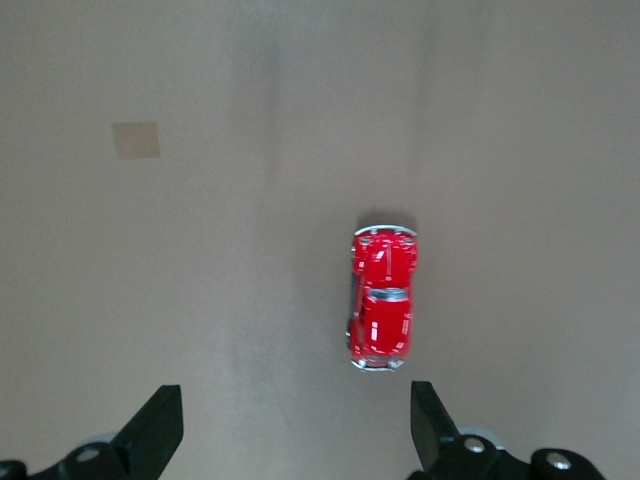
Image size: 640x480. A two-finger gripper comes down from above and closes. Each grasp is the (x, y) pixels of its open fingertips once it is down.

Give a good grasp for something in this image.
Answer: [[339, 303], [420, 303]]

